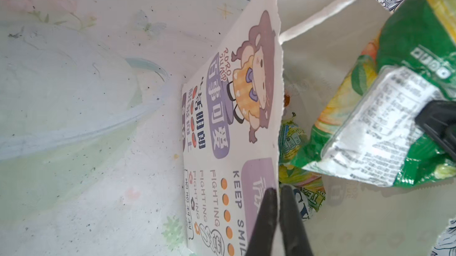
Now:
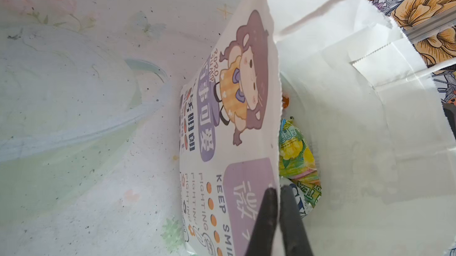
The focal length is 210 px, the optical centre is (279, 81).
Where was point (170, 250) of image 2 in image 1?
[171, 248]
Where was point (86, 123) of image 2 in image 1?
[87, 121]
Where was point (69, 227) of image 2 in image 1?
[70, 225]
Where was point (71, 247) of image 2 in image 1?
[73, 244]
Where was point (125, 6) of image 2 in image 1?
[126, 5]
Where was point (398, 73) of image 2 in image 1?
moved
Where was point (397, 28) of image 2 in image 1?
moved
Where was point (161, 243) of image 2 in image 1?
[162, 241]
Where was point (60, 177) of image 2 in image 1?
[61, 175]
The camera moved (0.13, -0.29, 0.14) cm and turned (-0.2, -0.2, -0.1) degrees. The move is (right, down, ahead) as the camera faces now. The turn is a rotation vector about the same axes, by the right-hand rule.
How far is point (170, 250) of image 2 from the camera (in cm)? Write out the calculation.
Match in image 1: (171, 248)
Lens distortion: small, but non-square pixels can throw off triangulation
Depth by eye ≈ 25.4 cm
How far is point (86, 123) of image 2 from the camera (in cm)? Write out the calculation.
Match in image 1: (87, 121)
Lens distortion: small
With the camera's turn undone = (87, 121) rotated by (0.2, 0.2, 0.1) degrees = (88, 120)
Disparity in y = 120 - 123 = -3 px, too small to triangulate
Depth by eye ≈ 24.3 cm
